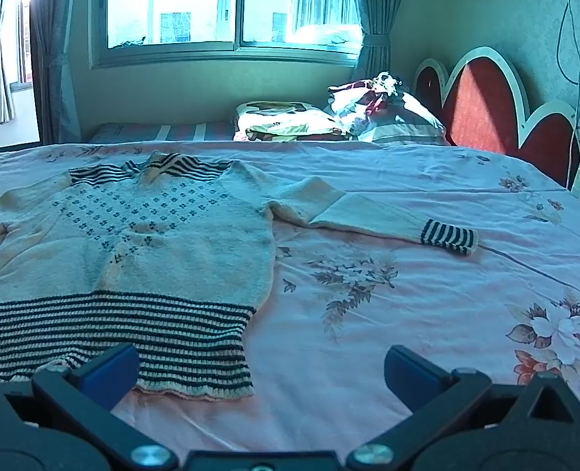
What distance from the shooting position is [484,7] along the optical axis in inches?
61.80

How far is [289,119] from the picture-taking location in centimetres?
184.3

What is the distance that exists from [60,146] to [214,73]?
1.536 metres

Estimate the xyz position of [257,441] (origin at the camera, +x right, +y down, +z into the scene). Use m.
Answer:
(-0.024, 0.161, 0.263)

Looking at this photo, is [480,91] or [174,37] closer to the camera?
[480,91]

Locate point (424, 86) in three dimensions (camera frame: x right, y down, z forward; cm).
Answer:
(87.6, -96.9, 220.9)

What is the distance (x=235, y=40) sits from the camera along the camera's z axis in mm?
2124

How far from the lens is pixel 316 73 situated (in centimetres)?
226.7

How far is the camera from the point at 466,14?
1723 millimetres

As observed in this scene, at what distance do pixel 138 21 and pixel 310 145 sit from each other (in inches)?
74.03

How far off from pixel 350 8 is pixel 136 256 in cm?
243.6

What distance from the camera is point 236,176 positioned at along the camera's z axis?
68.7cm

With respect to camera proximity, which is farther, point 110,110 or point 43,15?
point 110,110

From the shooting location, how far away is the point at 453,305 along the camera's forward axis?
43.3 cm

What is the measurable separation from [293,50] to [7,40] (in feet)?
10.667

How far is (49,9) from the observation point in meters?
1.559

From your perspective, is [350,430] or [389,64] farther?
[389,64]
